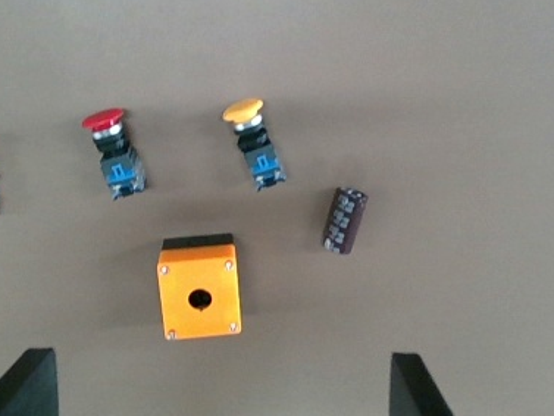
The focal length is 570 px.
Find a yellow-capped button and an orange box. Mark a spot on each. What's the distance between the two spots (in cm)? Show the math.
Yellow-capped button: at (241, 112), depth ≈ 51.5 cm
Orange box: at (196, 271), depth ≈ 52.0 cm
Difference in the image plane ≈ 15.0 cm
Depth difference = 52.0 − 51.5 = 0.5 cm
Total distance = √(difference in the image plane² + depth difference²) = √(15.0² + 0.5²) = 15.0 cm
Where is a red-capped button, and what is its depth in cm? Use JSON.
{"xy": [102, 121], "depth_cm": 50.7}
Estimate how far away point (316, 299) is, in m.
0.608
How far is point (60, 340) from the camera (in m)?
0.593
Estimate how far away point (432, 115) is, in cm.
56.9
